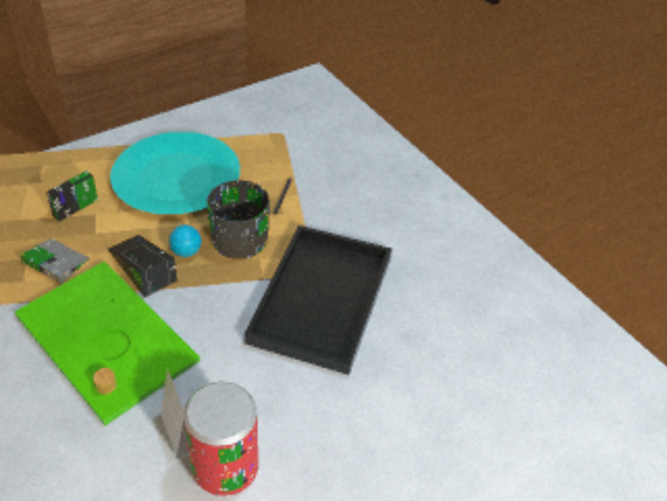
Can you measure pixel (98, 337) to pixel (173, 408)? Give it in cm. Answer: 17.6 centimeters.
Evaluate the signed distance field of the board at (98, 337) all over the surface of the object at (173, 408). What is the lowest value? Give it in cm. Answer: 2.7 centimeters.
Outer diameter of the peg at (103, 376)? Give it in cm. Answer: 2.4 centimeters.
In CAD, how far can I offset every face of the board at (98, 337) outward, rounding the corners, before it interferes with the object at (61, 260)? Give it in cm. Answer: 1.0 centimeters.
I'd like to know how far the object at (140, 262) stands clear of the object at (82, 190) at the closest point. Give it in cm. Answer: 9.4 centimeters.
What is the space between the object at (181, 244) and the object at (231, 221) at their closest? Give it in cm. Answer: 1.5 centimeters.
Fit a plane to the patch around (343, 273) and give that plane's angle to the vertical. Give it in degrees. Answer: 90 deg.
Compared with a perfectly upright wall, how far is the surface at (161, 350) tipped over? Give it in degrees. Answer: 90 deg.
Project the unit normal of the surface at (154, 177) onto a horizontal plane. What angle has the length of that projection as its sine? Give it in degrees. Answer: 0 deg.
